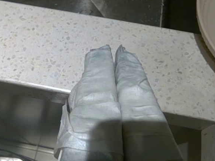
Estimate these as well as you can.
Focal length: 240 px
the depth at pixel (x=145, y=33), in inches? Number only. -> 10.8
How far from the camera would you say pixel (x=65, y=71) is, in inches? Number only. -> 9.9
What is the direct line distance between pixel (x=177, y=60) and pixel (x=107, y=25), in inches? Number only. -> 3.4
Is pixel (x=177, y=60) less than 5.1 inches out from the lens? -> no
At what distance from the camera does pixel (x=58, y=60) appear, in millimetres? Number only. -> 257
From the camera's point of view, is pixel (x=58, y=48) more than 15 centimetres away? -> yes
